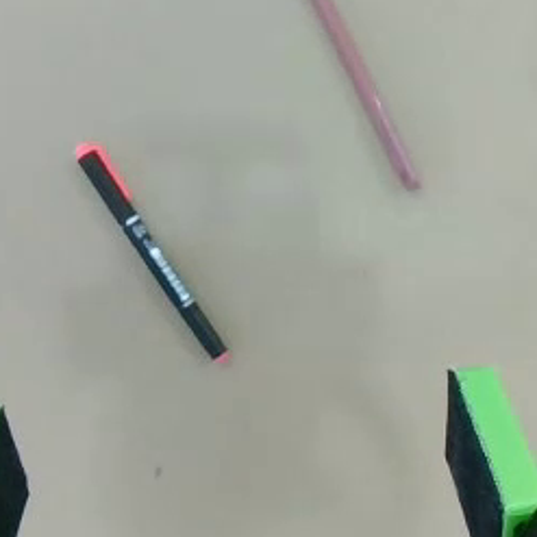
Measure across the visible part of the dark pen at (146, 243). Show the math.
Actual size ≈ 13.3 cm
Opposite edges: (83, 146), (221, 357)
Size in pixels = sqrt((221 - 83)^2 + (357 - 146)^2) = 252 px
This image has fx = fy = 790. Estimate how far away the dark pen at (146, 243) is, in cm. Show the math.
Distance from the camera = focal length * actual size / size in pixels = 790 * 13.3 / 252 = 41.7 cm
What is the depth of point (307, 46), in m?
0.42
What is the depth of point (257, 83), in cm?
42.1
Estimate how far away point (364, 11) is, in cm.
41.9
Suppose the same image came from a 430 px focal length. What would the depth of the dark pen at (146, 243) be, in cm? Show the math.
Distance from the camera = focal length * actual size / size in pixels = 430 * 13.3 / 252 = 22.7 cm
